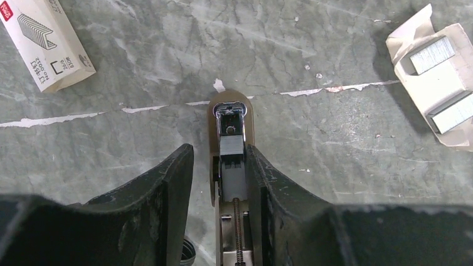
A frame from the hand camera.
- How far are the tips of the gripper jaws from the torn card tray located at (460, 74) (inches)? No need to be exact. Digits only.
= 6
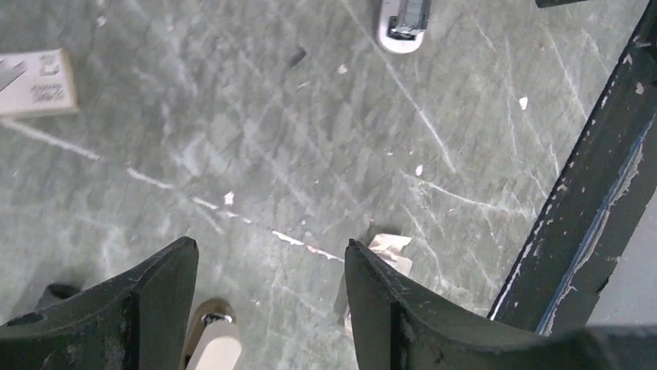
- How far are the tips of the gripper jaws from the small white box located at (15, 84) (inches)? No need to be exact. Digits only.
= 6
